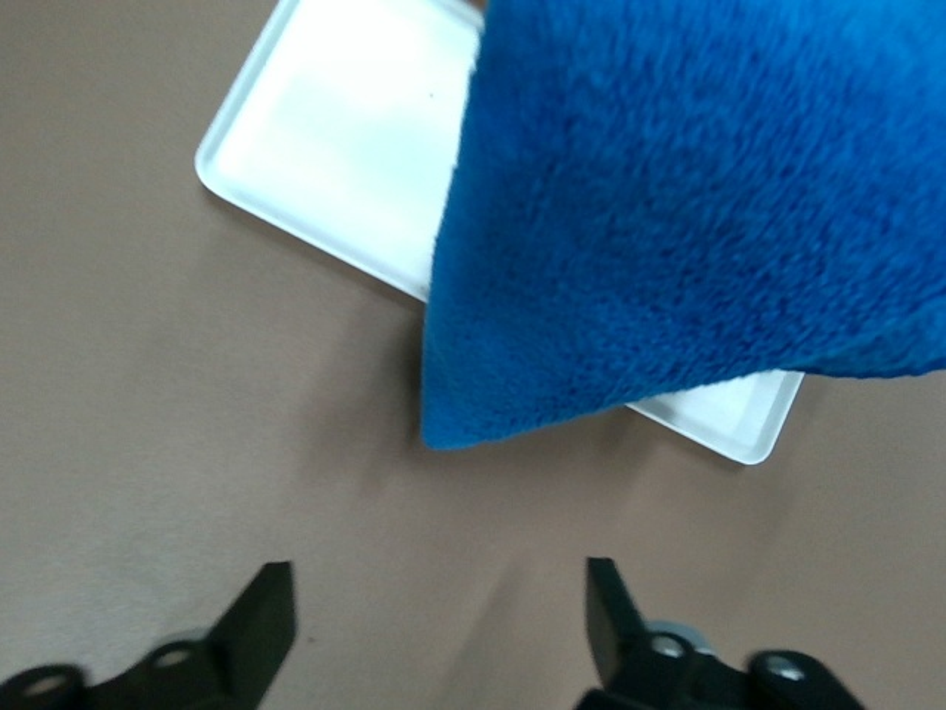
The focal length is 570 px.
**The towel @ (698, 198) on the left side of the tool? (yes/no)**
No

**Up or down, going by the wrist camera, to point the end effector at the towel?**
Up

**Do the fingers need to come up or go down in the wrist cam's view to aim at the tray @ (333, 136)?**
Up

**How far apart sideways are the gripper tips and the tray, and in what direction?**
Left: 1.6 in

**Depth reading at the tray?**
7.9 in

